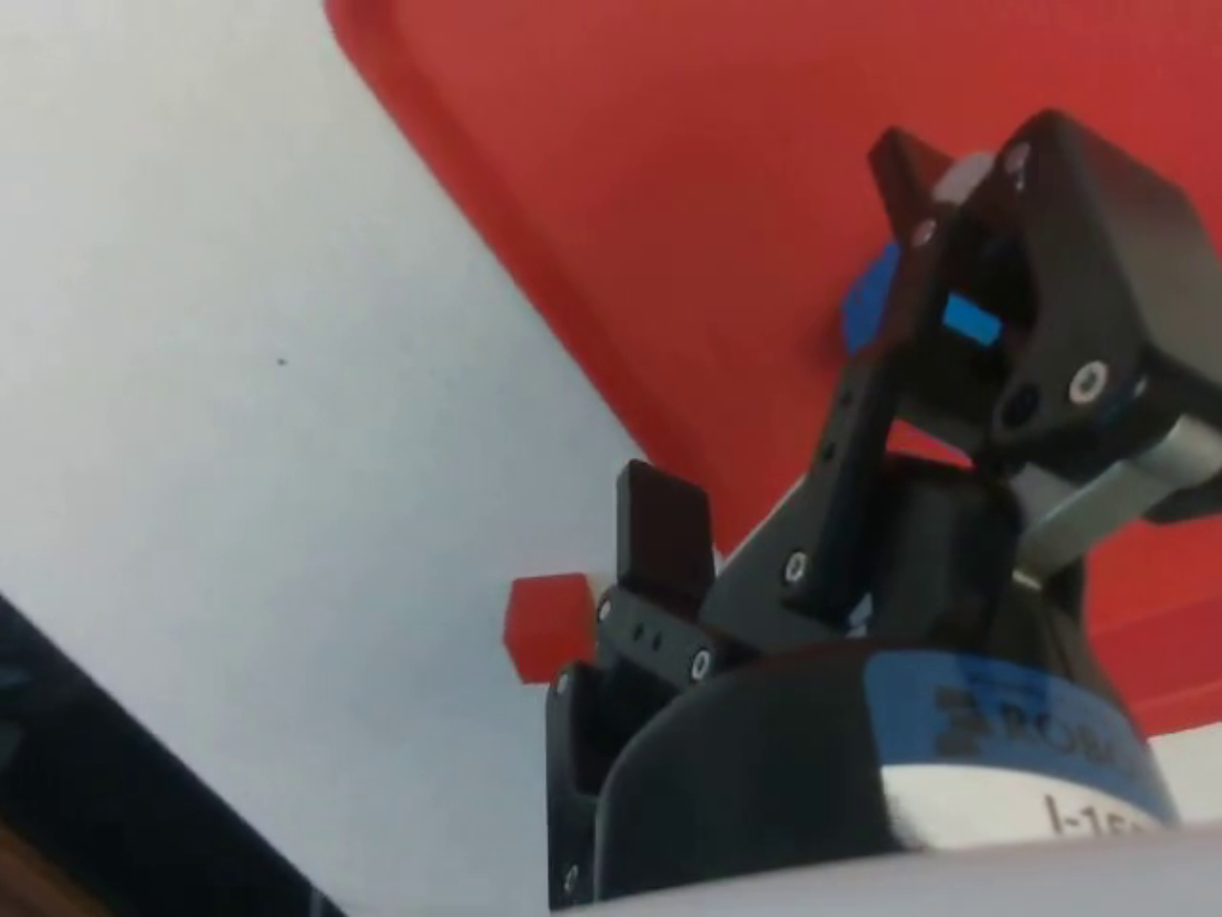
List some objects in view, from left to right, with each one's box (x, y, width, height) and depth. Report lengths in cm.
- red tray: [328, 0, 894, 634]; 33.3 cm
- red cube: [504, 573, 90, 111]; 42.8 cm

